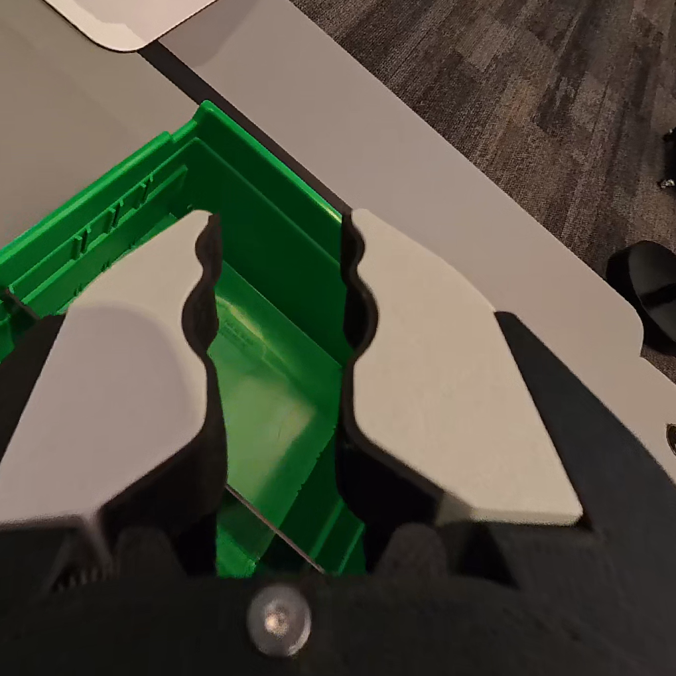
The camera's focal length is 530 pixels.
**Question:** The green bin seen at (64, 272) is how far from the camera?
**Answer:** Approx. 25.9 centimeters.

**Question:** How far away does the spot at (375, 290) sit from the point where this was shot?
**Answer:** Approx. 10.1 centimeters.

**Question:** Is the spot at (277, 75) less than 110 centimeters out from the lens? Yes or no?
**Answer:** Yes.

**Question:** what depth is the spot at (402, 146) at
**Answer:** Approx. 49.1 centimeters.

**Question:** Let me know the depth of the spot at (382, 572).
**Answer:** Approx. 6.3 centimeters.

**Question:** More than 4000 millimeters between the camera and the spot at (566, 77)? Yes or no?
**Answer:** No.

